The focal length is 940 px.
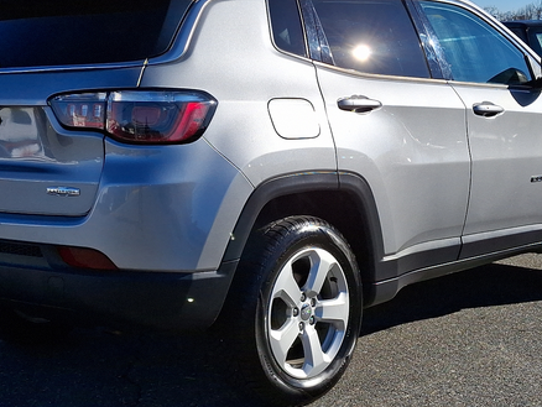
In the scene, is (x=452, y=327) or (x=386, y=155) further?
(x=452, y=327)

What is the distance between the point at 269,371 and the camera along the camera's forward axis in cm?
378

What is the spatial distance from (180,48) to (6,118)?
746mm

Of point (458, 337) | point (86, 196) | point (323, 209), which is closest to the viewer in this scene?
point (86, 196)

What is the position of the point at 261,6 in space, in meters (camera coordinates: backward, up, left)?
(-3.95, 0.83, 0.04)

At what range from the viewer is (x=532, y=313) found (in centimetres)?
546

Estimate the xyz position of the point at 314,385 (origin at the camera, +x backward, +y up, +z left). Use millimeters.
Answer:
(-3993, -768, -186)

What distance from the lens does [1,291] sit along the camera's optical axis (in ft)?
12.1

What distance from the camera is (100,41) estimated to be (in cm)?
369

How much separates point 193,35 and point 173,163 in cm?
56

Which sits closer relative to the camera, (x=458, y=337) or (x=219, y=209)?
(x=219, y=209)

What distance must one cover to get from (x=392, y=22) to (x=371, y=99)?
0.62 meters

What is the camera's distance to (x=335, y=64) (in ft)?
13.7

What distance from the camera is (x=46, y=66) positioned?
370 cm

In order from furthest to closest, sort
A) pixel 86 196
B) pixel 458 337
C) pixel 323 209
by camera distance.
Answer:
pixel 458 337 → pixel 323 209 → pixel 86 196

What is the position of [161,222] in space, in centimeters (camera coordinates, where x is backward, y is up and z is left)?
(-341, -7, 40)

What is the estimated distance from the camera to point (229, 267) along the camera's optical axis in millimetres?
3601

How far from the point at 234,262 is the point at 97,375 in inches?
47.1

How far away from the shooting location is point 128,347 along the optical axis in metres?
4.84

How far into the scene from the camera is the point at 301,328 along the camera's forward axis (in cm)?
399

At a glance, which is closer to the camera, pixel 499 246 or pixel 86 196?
pixel 86 196

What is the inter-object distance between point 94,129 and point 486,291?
11.1 feet

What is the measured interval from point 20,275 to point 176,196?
71 centimetres
